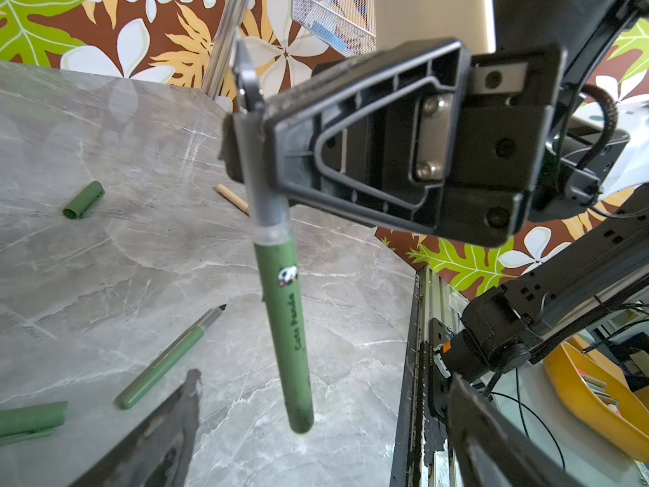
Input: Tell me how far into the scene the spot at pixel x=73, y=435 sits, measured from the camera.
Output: Approximately 0.184m.
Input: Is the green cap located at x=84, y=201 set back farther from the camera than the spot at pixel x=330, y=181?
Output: Yes.
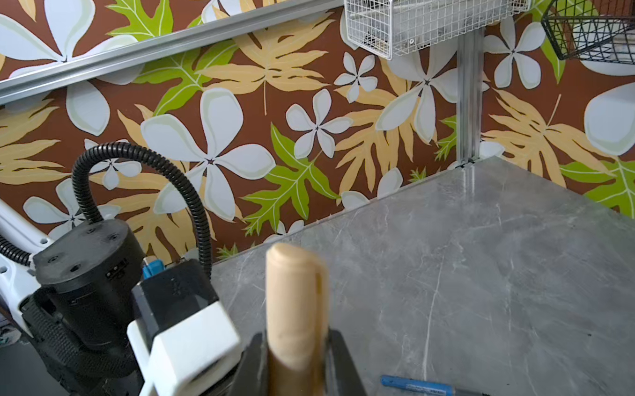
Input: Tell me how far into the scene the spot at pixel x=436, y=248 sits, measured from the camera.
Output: Approximately 0.579m.
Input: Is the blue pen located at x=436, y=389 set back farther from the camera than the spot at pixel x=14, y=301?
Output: Yes.
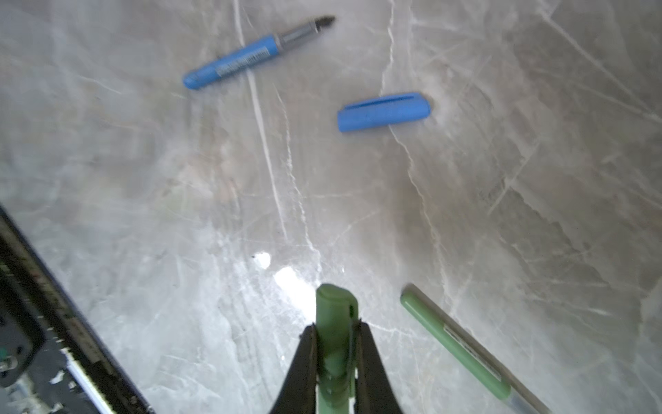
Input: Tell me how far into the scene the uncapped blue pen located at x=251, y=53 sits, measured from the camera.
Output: Approximately 0.166m.
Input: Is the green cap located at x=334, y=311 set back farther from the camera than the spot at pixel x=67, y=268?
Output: No.
